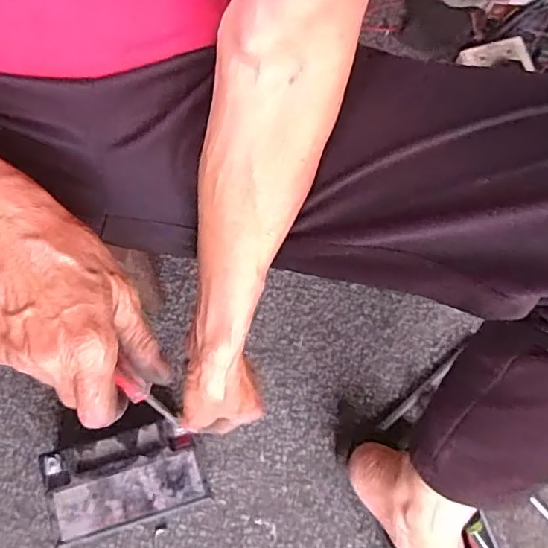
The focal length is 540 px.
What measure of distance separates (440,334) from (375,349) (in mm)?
84

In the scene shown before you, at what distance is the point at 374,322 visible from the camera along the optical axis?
0.678m

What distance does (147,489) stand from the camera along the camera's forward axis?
47.1 centimetres

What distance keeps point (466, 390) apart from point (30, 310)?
0.287m

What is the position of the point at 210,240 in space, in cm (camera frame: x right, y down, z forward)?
(-4.4, -2.3, 36.1)

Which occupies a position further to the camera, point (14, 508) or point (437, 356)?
point (437, 356)

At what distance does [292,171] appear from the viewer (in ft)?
1.055

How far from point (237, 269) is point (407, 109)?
0.140 m

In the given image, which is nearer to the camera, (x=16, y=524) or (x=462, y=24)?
(x=16, y=524)

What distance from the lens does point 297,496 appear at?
1.914 ft

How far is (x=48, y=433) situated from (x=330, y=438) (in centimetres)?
31.1

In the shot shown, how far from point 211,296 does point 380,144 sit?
15.0 centimetres

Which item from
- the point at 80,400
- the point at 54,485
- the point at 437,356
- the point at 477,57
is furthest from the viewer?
the point at 477,57

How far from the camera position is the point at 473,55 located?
832 mm

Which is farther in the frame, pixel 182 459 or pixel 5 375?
pixel 5 375

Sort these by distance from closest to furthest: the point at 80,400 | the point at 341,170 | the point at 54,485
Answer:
the point at 80,400 < the point at 341,170 < the point at 54,485

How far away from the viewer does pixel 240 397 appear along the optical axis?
427 mm

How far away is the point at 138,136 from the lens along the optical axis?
356 mm

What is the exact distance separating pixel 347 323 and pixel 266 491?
0.710 ft

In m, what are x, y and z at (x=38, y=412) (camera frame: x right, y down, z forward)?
(-0.261, 0.153, 0.564)

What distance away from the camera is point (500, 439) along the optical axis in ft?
1.263

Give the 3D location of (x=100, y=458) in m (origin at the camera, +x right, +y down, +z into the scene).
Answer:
(-0.161, 0.171, 0.479)

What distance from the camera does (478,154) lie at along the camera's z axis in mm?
288
